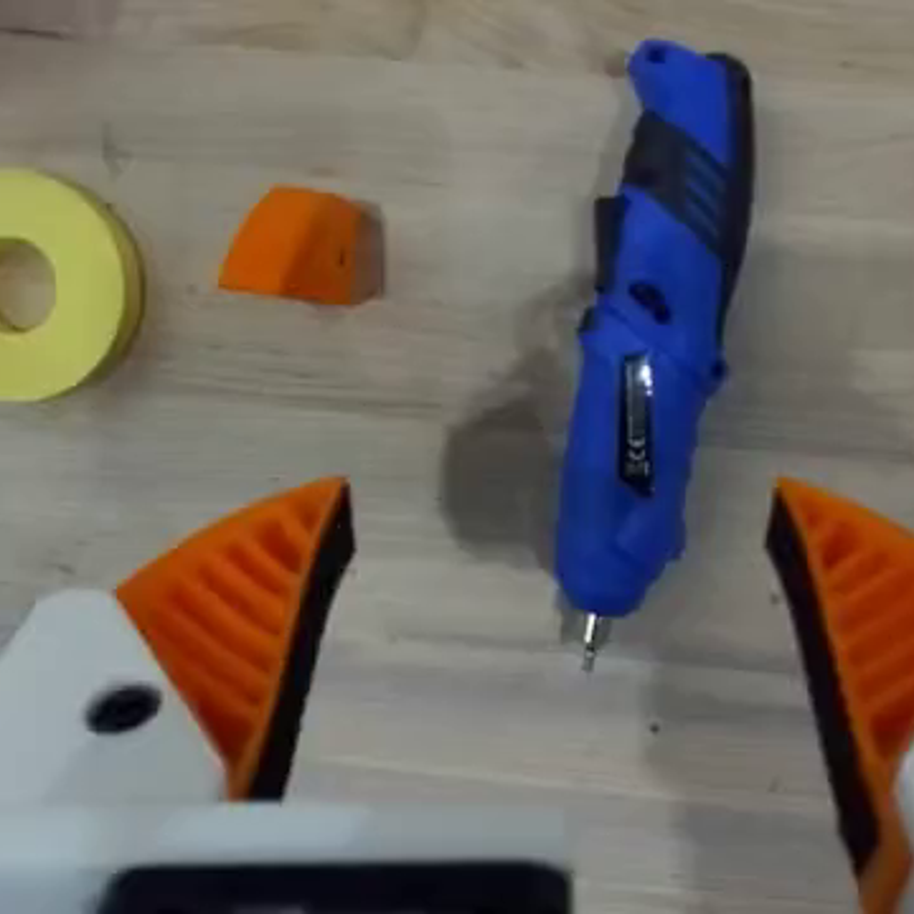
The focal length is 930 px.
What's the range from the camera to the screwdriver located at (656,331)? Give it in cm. Around 32 cm
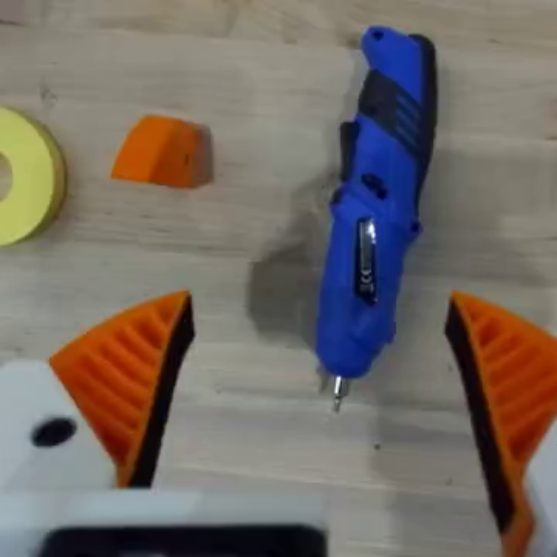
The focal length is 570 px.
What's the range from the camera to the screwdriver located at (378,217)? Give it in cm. Around 32 cm
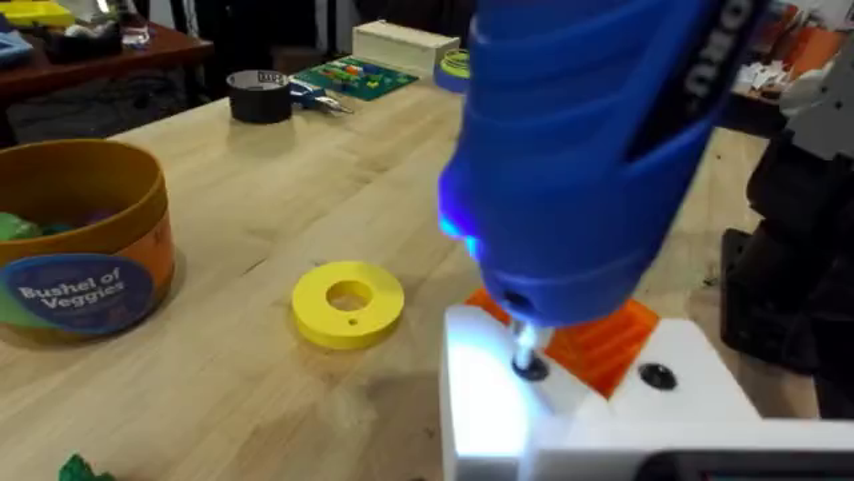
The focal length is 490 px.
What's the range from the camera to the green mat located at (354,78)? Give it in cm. Around 86 cm
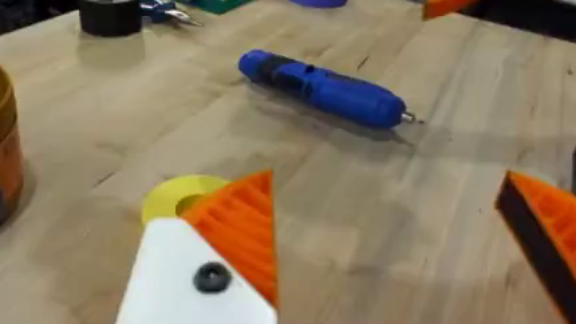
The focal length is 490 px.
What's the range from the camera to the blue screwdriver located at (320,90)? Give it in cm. Around 55 cm
